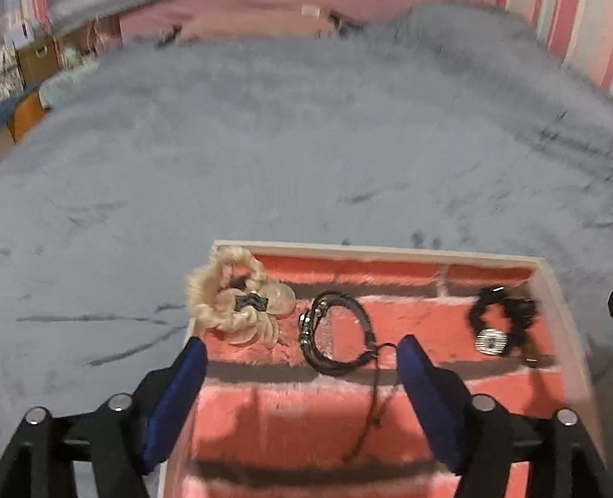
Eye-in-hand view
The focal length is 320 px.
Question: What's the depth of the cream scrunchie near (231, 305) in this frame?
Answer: 23.2 centimetres.

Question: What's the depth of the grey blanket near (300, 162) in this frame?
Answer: 40.8 centimetres.

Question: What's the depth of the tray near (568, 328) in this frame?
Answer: 21.7 centimetres.

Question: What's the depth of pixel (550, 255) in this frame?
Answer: 31.7 centimetres.

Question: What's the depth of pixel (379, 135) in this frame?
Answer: 47.3 centimetres.

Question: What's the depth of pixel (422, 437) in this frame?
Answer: 18.9 centimetres.

